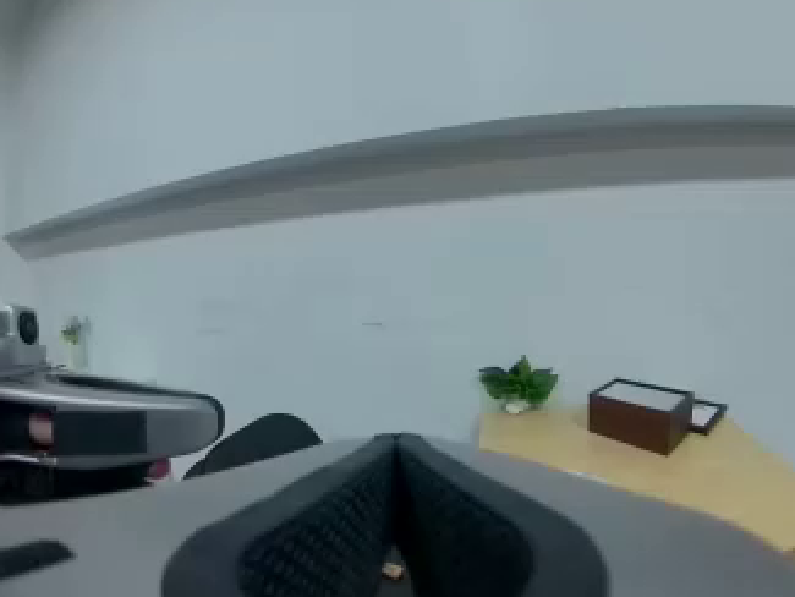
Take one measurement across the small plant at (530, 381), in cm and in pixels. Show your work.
True size ≈ 18.1 cm
Opposite edges: (490, 394), (553, 374)
Size in the image = √((553 - 490)² + (394 - 374)²) = 66 px
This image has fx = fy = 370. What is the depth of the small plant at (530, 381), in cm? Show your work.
Distance from the camera = focal length × true size / size in the image = 370 × 18.1 / 66 = 101.5 cm
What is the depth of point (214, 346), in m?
1.269
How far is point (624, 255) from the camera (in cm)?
91.2
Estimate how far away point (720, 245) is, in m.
0.835
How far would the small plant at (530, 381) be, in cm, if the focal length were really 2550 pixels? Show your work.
Distance from the camera = focal length × true size / size in the image = 2550 × 18.1 / 66 = 699.3 cm
